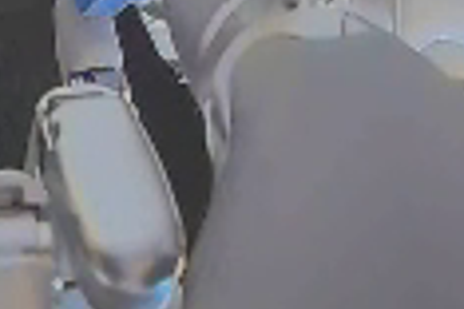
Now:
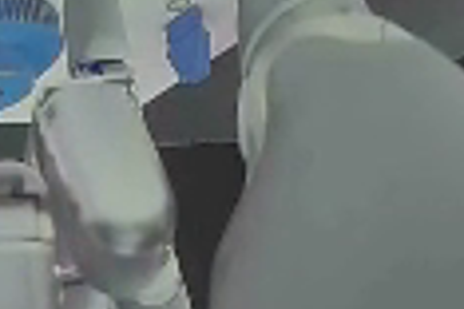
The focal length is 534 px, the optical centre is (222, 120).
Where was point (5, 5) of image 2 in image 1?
out of view
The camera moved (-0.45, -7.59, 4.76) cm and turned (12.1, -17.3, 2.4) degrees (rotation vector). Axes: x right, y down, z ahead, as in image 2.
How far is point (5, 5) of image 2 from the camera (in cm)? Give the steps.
Match in image 1: out of view, so can't triangulate
Depth by eye ≈ 17.1 cm
